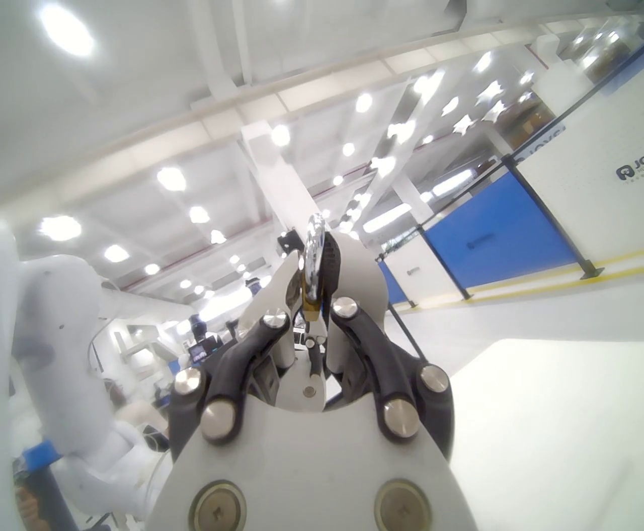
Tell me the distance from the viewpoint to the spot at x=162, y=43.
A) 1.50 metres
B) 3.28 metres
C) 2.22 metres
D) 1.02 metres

B

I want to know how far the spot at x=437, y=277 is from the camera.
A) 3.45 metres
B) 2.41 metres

A

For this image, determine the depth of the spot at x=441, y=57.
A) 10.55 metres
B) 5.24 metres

B

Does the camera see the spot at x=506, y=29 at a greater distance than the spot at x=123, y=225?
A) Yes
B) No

A

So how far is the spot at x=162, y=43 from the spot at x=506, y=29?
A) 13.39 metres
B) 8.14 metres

B

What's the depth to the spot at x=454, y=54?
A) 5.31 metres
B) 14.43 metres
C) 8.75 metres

A

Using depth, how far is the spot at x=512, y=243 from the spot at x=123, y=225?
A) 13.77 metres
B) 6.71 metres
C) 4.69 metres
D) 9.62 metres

B

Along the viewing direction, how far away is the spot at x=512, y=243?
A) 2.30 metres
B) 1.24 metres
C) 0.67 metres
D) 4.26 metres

A

